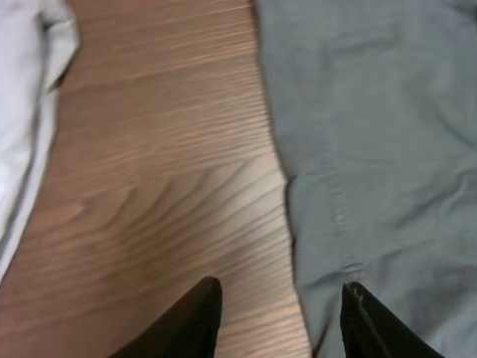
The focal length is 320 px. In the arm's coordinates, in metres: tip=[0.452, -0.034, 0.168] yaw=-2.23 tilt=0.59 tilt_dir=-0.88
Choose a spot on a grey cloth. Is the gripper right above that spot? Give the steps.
Grey cloth: pixel (433, 93)
Spot straight below the gripper: (251, 245)
Offset right in the picture ≈ 0.170 m
Offset up in the picture ≈ 0.142 m
Picture right, in the arm's axes = (cos(yaw), sin(yaw)) = (cos(-2.23), sin(-2.23)) = (-0.612, -0.790)
Picture up, in the arm's axes = (-sin(yaw), cos(yaw)) = (0.790, -0.612)
Move = offset right · picture right + offset up · picture up = 0.170 · (-0.612, -0.790) + 0.142 · (0.790, -0.612) = (0.008, -0.221) m
Goal = tip + move = (0.452, -0.034) + (0.008, -0.221) = (0.460, -0.255) m
Distance to move = √(0.008² + (-0.221)²) = 0.221 m
Lined up (within 0.02 m)? 0.221 ≥ 0.02, so no
